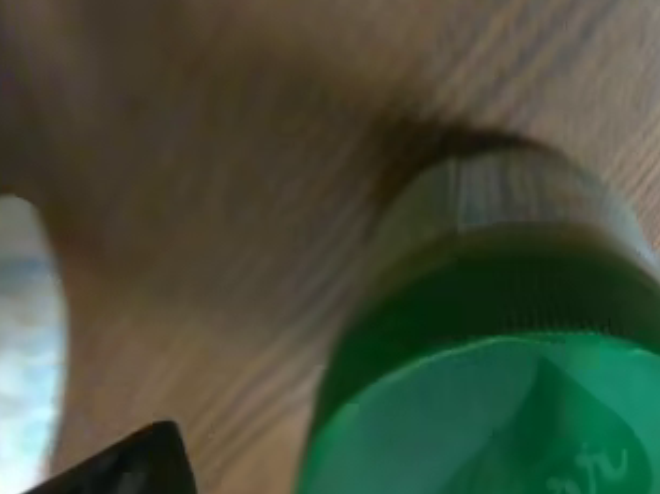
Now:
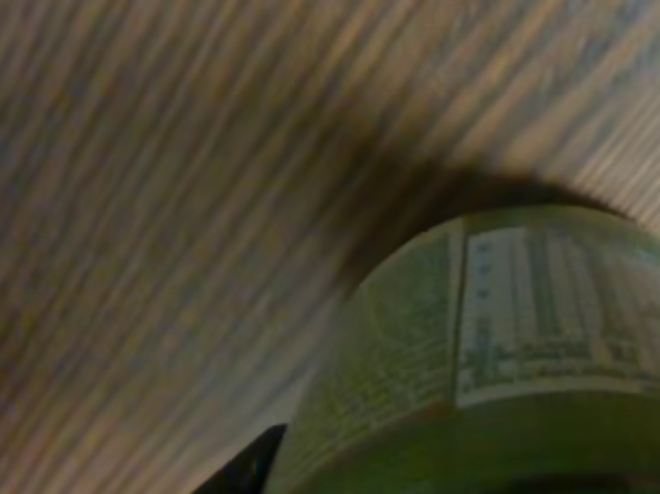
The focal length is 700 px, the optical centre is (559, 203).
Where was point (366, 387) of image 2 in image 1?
[386, 254]
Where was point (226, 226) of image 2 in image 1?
[280, 181]
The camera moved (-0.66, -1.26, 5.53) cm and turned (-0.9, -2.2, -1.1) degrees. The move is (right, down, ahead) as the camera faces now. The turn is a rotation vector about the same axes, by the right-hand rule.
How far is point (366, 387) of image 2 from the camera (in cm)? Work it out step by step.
Same point in image 1: (386, 254)
Lens distortion: small
Corrected for the turn = (386, 254) rotated by (0.9, 2.2, 1.1) degrees = (414, 240)
Disparity in y = 240 - 387 = -147 px
Pixels from centre = 240 - 203 = 37 px
Depth = (focal length * move down - pixels from centre * move ahead) / disparity = (700 * (-1.26) - 37 * 5.53) / (-147) = (-882 - 204.61) / (-147) = -1086.61 / (-147) = 7.4 cm
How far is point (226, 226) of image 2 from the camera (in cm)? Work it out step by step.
Same point in image 1: (280, 181)
Lens distortion: small
Corrected for the turn = (280, 181) rotated by (0.9, 2.2, 1.1) degrees = (311, 165)
Disparity in x = 311 - 226 = 85 px
Pixels from centre = 311 - 559 = -248 px
Depth = (focal length * move right - pixels from centre * move ahead) / disparity = (700 * (-0.66) - (-248) * 5.53) / 85 = (-462 - (-1371.44)) / 85 = 909.44 / 85 = 10.7 cm
